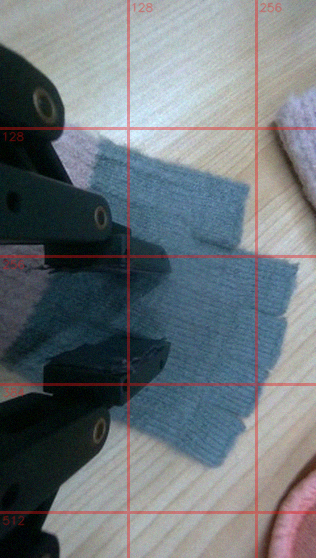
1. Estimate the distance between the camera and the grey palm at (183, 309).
100 mm
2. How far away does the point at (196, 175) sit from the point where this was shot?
123 mm
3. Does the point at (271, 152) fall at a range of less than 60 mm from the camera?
nope
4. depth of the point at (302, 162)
128 mm
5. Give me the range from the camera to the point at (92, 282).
94 mm
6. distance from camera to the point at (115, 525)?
116 mm
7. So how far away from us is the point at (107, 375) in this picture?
69 mm
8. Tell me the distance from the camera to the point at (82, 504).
112 mm
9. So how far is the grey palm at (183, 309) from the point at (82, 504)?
88 mm
